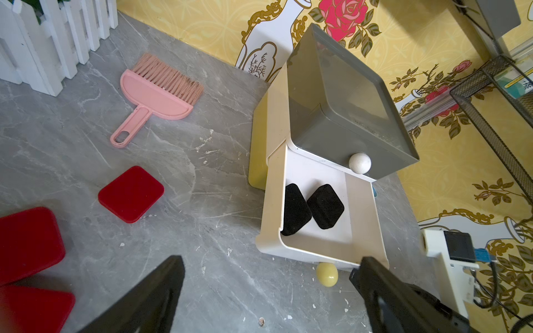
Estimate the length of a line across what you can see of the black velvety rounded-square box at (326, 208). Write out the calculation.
Real size ≈ 5.7 cm
Edge pixels: (315, 191), (335, 222)
Size in pixels = √((335 − 315)² + (222 − 191)²) = 37 px
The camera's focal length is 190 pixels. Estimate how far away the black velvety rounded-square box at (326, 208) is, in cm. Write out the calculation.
Depth = focal length × real size ÷ size in pixels = 190 × 5.7 ÷ 37 = 29.3 cm
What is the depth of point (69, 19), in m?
0.246
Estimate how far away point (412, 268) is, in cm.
51.9
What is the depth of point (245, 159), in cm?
38.8
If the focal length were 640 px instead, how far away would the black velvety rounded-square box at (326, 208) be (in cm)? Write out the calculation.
Depth = focal length × real size ÷ size in pixels = 640 × 5.7 ÷ 37 = 98.6 cm
